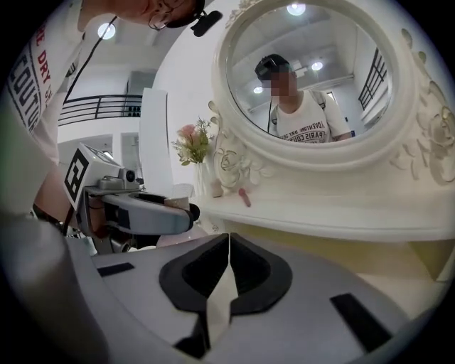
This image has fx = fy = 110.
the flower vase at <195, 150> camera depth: 38.6 centimeters
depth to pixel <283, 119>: 20.9 centimeters
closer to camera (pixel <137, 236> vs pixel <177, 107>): pixel <137, 236>
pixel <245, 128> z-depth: 25.0 centimeters
